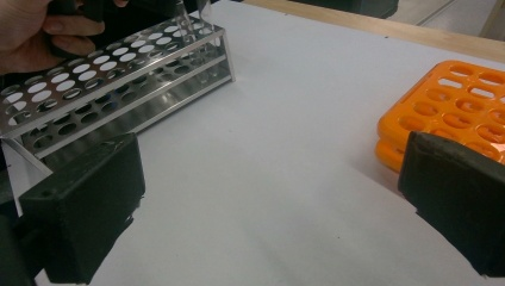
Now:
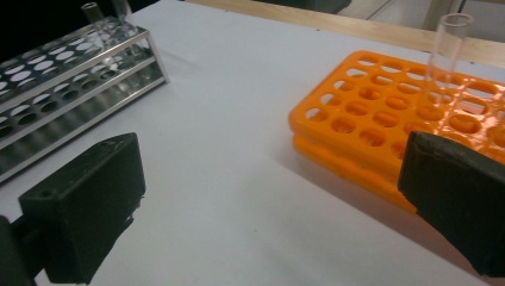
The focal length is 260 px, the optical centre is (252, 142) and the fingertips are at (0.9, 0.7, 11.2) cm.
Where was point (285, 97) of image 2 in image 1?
[357, 103]
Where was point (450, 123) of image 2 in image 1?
out of view
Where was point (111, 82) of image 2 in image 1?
[183, 78]
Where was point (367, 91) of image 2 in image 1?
[466, 102]
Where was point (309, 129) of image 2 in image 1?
[400, 136]
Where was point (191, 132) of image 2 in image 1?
[261, 132]
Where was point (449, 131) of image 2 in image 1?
out of view
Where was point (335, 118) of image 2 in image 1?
[432, 129]
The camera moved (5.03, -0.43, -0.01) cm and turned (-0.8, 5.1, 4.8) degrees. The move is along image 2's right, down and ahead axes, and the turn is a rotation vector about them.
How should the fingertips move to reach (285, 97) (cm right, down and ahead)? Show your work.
Match in image 1: (357, 103)
Lens distortion: small
Corrected for the turn = (357, 103) rotated by (0.8, -5.1, -4.8) degrees = (328, 93)
Shift in x = 328 − 285 = 43 px
Pixels from centre = 328 − 252 = 76 px
Depth = (focal length × move right − pixels from centre × move ahead) / shift = (260 × 5.03 − 76 × (-0.01)) / 43 = (1307.8 − (-0.76)) / 43 = 1308.56 / 43 = 30.4 cm
Right of the camera = (x − centre x) × depth / focal length = (285 − 252) × 30.4 / 260 = 3.9 cm
Down from the camera = (y − centre y) × depth / focal length = (97 − 142) × 30.4 / 260 = -5.3 cm
Offset = (right, down, depth) − fingertips = (3.9, -5.3, 30.4) − (0.9, 0.7, 11.2) = (3.0, -6.0, 19.2) cm
If I closed now, would that point be between the fingertips? no
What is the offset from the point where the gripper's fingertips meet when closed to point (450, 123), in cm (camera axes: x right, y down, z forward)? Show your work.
Match in image 1: out of view, so can't triangulate
Depth ≈ 18.1 cm
Right of the camera ≈ 14.0 cm
Down from the camera ≈ -1.4 cm
Offset = (right, down, depth) − fingertips = (14.0, -1.4, 18.1) − (0.9, 0.7, 11.2) = (13.1, -2.1, 6.9) cm
If I closed now, would that point be between the fingertips? no
